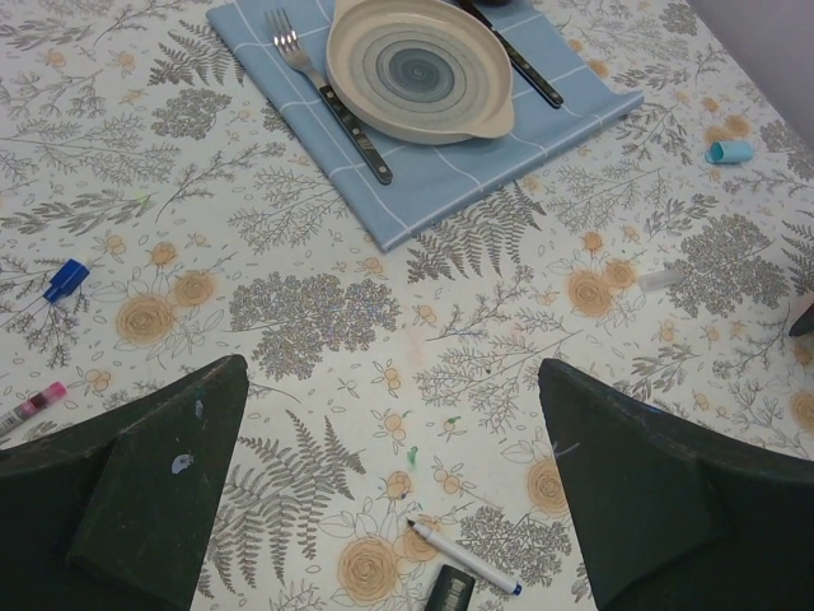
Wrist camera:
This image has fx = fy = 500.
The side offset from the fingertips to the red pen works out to 9.3 in left.
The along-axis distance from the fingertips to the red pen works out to 3.1 in.
